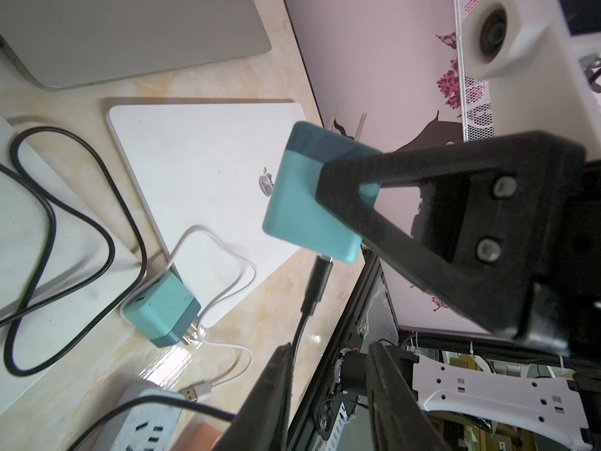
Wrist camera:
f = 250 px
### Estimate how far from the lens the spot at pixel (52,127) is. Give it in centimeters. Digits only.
20.4

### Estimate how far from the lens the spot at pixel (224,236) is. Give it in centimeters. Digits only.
30.6

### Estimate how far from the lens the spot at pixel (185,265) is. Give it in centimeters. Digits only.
26.7

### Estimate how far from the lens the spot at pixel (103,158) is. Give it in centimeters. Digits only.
23.0

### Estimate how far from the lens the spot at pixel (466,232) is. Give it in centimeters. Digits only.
8.5

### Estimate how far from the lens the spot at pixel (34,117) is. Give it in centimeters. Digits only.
19.9

